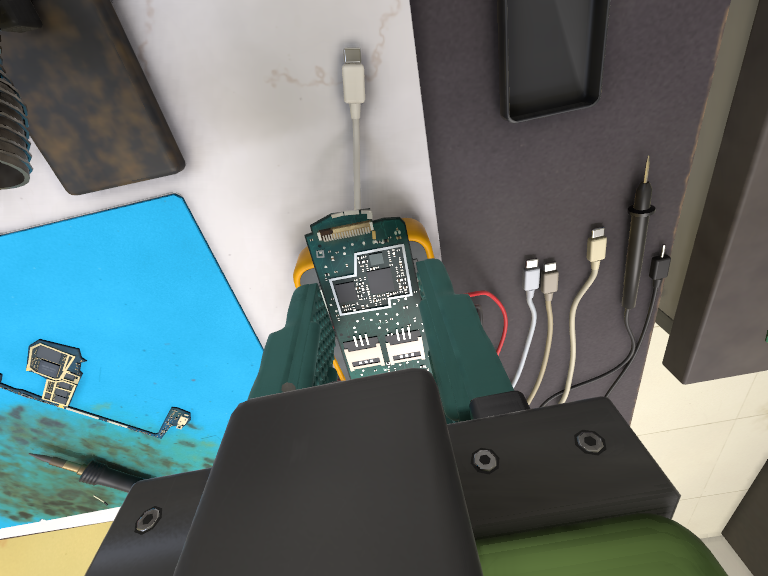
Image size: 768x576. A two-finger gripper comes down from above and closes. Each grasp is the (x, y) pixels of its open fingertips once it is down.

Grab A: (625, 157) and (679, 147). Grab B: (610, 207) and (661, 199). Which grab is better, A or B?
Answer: B

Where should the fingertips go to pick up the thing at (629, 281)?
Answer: [[596, 272], [663, 241]]

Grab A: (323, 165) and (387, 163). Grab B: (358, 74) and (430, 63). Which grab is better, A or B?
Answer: A

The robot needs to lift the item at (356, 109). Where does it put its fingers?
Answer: [[307, 147], [402, 140]]

